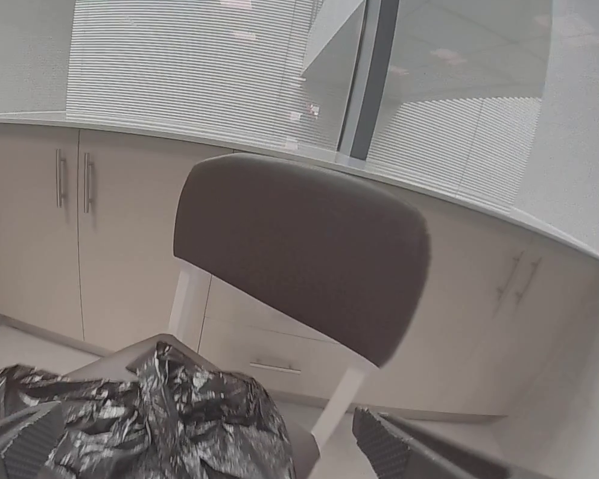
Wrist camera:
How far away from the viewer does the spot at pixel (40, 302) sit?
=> 73.3 centimetres
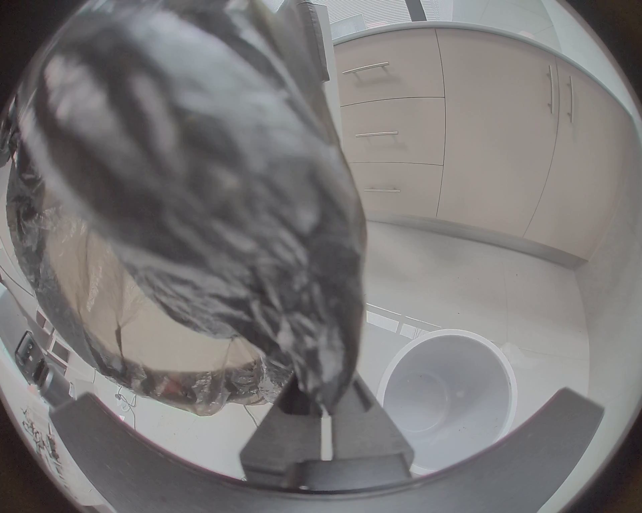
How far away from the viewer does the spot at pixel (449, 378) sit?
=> 30.6 centimetres
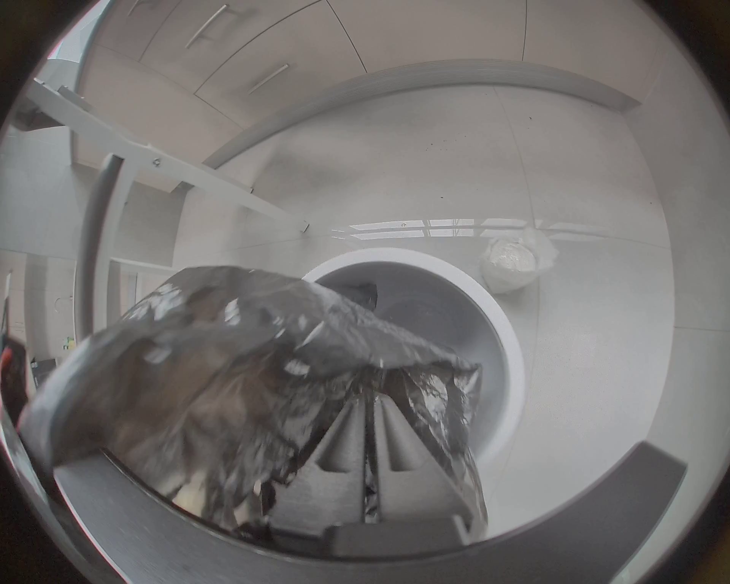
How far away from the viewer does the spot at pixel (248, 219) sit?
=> 57.9 centimetres
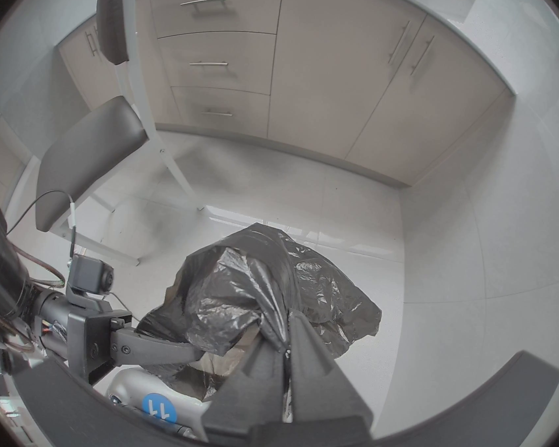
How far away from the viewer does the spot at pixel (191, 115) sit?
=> 68.5 centimetres
